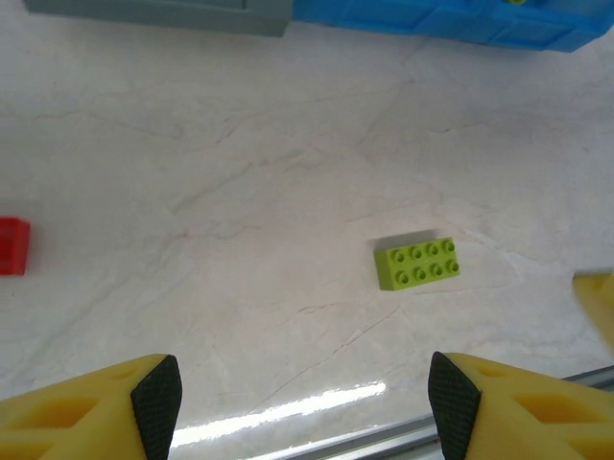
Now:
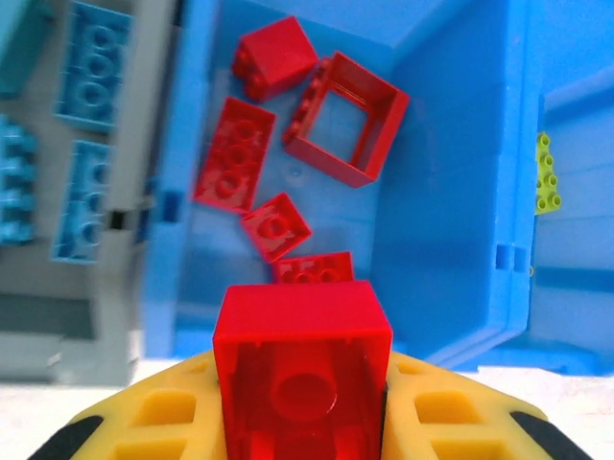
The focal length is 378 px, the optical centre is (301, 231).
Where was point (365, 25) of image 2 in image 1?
out of view
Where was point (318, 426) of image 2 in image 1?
moved
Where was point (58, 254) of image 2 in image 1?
out of view
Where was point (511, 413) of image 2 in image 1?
on the gripper
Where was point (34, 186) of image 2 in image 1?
out of view
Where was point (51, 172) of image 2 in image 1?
out of view
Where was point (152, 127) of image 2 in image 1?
out of view
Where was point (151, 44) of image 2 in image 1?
out of view
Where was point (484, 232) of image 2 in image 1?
out of view
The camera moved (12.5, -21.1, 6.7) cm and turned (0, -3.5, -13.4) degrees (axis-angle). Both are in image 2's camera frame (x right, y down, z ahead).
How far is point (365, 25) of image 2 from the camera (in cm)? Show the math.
Same point in image 1: out of view, so can't triangulate
Depth ≈ 24.8 cm
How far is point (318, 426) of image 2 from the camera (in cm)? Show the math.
Same point in image 1: it moved, so can't triangulate
Depth ≈ 7.0 cm
